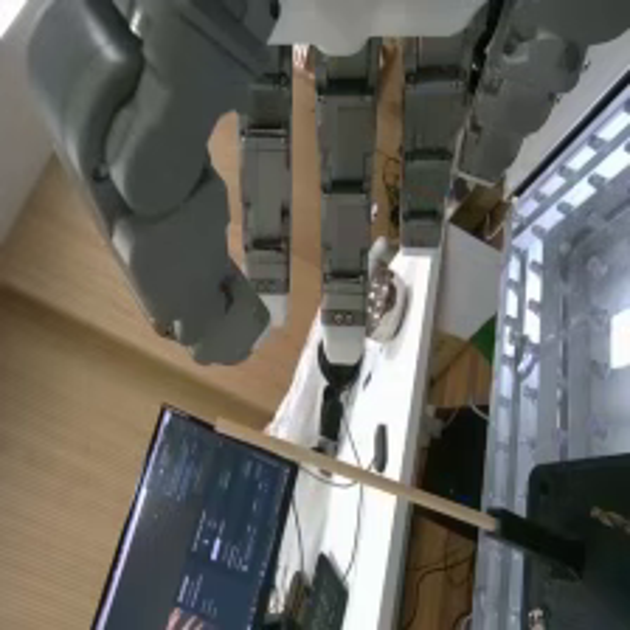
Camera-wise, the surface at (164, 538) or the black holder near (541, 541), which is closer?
Between the surface at (164, 538) and the black holder near (541, 541), the one that comes first in depth is the black holder near (541, 541).
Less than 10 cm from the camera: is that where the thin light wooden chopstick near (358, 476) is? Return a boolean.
false
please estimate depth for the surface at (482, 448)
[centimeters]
In camera coordinates, the surface at (482, 448) has a depth of 80.9 cm.
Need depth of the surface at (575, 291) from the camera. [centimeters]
The surface at (575, 291) has a depth from the camera of 25.3 cm.
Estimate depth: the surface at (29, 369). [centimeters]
The surface at (29, 369) has a depth from the camera of 236.1 cm.
